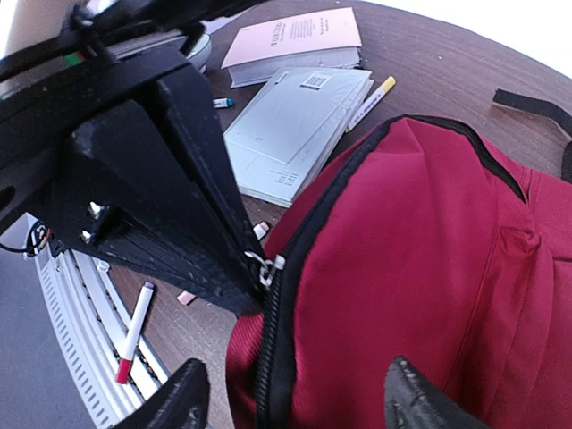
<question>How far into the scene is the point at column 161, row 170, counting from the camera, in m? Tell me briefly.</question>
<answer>Approximately 0.068 meters.</answer>
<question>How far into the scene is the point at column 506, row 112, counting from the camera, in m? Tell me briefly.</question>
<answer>Approximately 0.323 meters.</answer>
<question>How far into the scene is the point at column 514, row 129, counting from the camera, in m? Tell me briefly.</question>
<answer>Approximately 0.308 meters.</answer>
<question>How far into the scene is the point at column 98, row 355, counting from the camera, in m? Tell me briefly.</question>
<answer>Approximately 0.286 meters.</answer>
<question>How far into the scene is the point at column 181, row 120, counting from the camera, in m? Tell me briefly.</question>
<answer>Approximately 0.075 meters.</answer>
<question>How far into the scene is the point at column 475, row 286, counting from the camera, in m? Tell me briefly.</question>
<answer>Approximately 0.198 meters.</answer>
